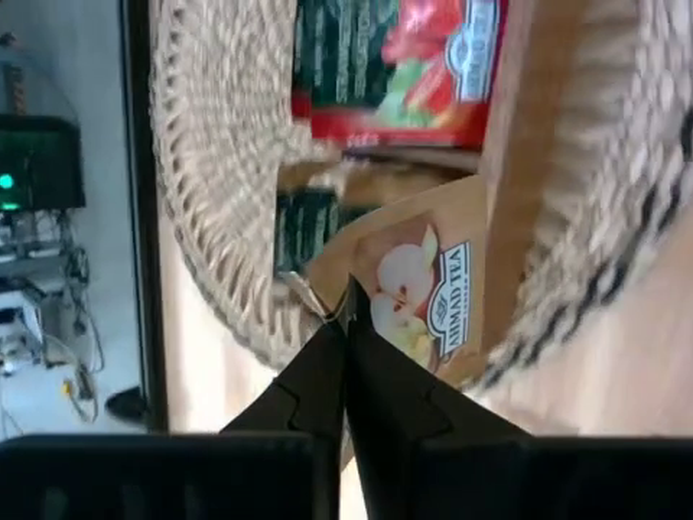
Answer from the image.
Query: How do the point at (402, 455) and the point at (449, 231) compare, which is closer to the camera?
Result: The point at (402, 455)
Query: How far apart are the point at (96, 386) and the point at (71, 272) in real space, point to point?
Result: About 2.2 feet
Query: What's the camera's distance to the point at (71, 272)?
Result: About 8.3 feet
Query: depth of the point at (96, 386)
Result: About 8.5 feet
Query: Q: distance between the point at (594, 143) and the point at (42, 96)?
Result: About 10.0 feet
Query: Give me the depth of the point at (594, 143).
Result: About 0.6 feet
